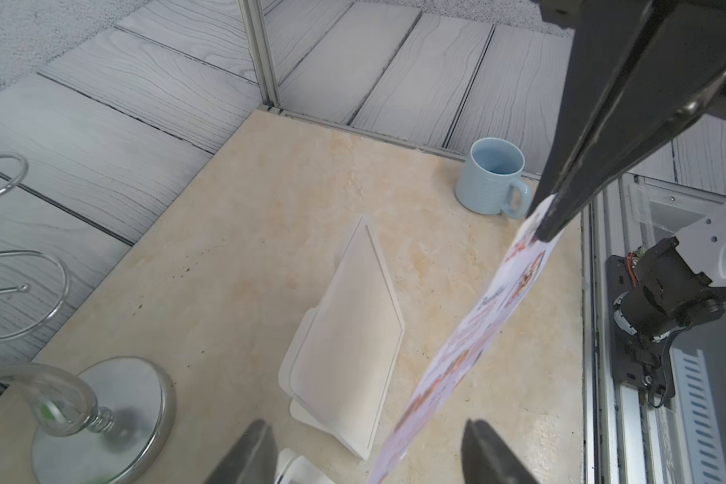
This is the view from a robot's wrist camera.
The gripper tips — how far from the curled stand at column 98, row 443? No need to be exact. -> 0.44 m.
